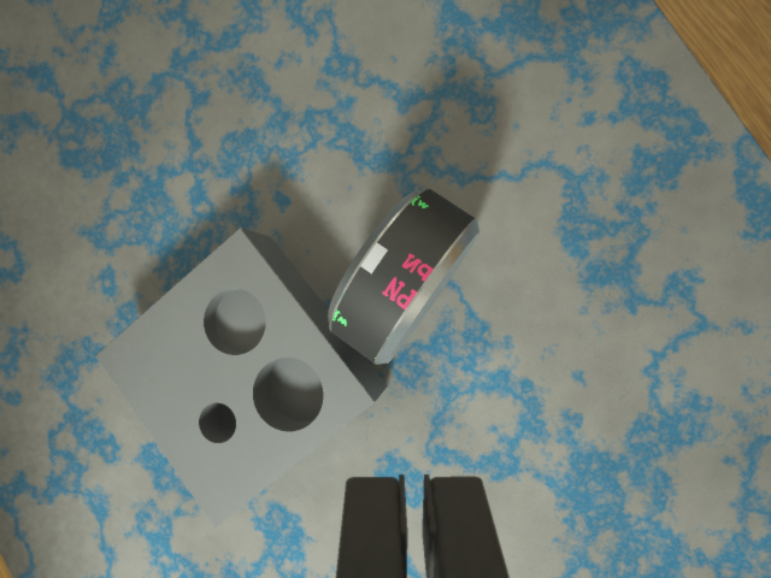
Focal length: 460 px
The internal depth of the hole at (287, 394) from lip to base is 2.0 centimetres.
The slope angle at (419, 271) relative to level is 10°.
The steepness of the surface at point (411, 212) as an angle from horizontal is 37°.
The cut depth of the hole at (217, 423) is 2.3 centimetres.
